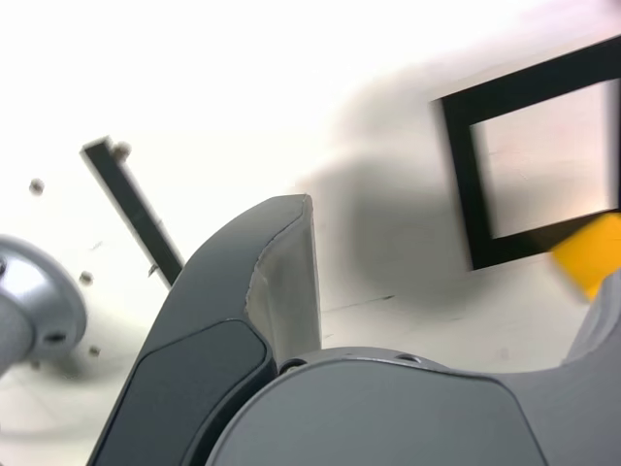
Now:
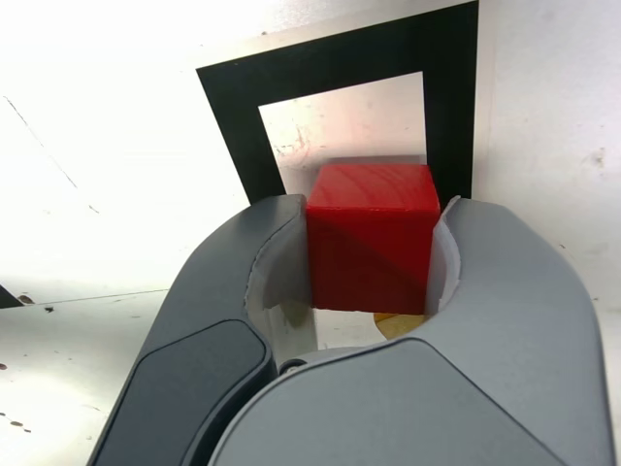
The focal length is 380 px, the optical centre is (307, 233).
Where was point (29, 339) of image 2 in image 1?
hidden
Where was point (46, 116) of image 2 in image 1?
[305, 153]
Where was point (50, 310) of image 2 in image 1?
hidden
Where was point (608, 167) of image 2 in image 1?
out of view
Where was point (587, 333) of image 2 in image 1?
on the gripper
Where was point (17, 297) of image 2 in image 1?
hidden
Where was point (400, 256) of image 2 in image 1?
out of view
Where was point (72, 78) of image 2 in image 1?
[334, 121]
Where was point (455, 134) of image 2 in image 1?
out of view
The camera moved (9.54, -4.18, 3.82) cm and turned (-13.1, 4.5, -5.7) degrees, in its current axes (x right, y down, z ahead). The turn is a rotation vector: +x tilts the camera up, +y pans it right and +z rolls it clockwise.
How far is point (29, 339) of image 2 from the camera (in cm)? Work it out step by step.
In image 1: hidden, so can't triangulate
Depth ≈ 26.3 cm
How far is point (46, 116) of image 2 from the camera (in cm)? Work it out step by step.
In image 1: (305, 153)
Lens distortion: small
Without the rotation = (305, 153) rotated by (13.1, -4.5, 5.7) degrees = (287, 54)
Parallax in x = 287 - 46 = 241 px
Pixels from centre = 287 - 307 = -20 px
Depth = (focal length · move right - pixels from centre · move ahead) / parallax = (380 · 9.54 - (-20) · 3.82) / 241 = (3625.2 - (-76.4)) / 241 = 3701.6 / 241 = 15.4 cm
